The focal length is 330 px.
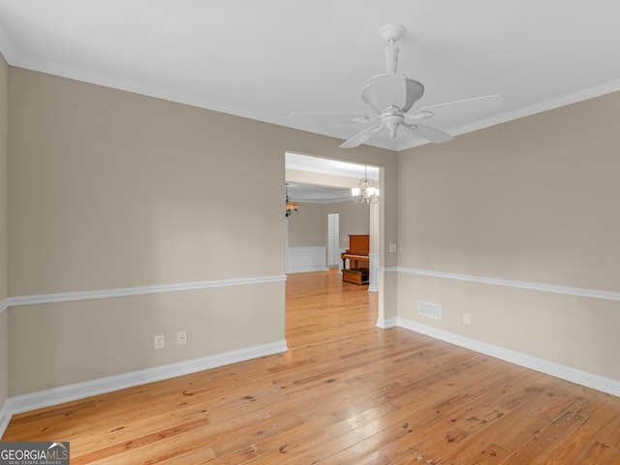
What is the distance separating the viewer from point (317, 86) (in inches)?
113

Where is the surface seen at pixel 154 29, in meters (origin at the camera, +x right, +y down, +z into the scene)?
(-0.99, -1.30, 2.10)

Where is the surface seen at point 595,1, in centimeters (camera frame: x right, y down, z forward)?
(156, -127, 179)

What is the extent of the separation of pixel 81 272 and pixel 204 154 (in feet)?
4.83

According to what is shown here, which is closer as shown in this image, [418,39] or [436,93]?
[418,39]

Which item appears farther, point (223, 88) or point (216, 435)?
point (223, 88)

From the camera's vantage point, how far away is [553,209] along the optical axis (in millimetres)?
3141

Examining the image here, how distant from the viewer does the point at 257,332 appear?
355 centimetres

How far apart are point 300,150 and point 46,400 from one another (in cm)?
324

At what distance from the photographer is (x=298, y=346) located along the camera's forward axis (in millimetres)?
3881

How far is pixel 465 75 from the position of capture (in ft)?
8.68

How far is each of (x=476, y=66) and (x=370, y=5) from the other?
115 centimetres

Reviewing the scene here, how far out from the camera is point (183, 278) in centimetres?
311

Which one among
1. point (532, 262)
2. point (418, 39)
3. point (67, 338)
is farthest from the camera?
point (532, 262)

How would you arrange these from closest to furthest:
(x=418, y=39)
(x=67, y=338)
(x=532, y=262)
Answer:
(x=418, y=39) < (x=67, y=338) < (x=532, y=262)

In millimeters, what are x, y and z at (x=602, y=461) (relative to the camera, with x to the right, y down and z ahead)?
(1733, 1359, 1944)

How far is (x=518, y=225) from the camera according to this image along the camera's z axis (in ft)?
11.2

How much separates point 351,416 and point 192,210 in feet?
7.35

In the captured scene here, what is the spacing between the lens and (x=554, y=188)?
3.13 metres

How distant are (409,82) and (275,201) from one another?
2011mm

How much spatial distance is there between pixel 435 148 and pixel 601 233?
201cm

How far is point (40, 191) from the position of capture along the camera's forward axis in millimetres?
2498

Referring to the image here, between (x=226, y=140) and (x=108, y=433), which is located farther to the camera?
(x=226, y=140)
